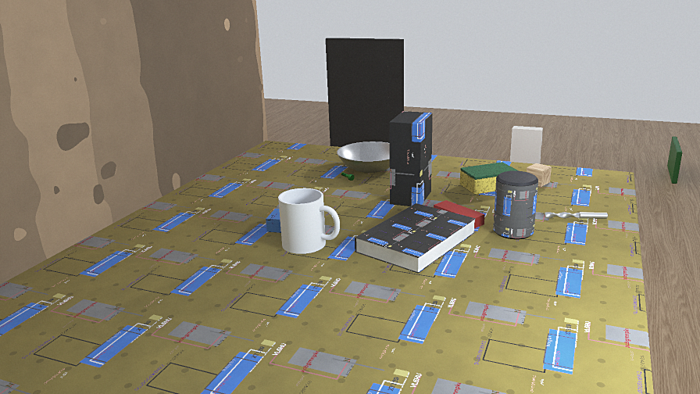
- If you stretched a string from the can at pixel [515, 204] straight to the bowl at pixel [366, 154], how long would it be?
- 0.559 metres
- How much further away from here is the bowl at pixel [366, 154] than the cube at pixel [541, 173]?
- 0.223 metres
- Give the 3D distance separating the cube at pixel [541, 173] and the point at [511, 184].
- 0.305 metres
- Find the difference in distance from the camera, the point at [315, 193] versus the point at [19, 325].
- 0.220 metres
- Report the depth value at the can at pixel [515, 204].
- 1.073 metres
